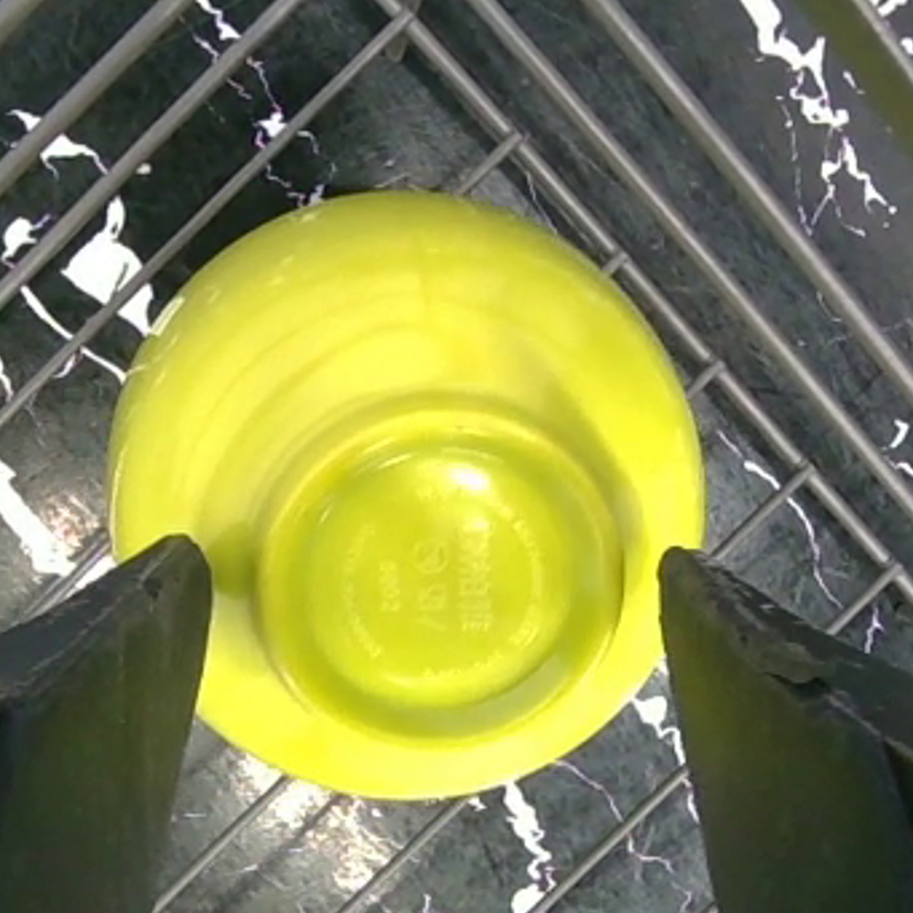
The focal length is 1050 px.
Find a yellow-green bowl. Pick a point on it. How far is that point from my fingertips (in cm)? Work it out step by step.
Where the fingertips would meet: pixel (440, 566), depth ≈ 14.9 cm
Yellow-green bowl: pixel (410, 421), depth ≈ 13.8 cm
Forward = object depth - fingertip depth = 13.8 - 14.9 = -1.1 cm
Right of the fingertips ≈ -0.4 cm
Down from the fingertips ≈ -2.0 cm
Distance = √(forward² + right² + down²) = √((-1.1)² + (-0.4)² + (-2.0)²) = 2.3 cm
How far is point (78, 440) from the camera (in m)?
0.219
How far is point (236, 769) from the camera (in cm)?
23.6
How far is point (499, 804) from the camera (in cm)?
24.6
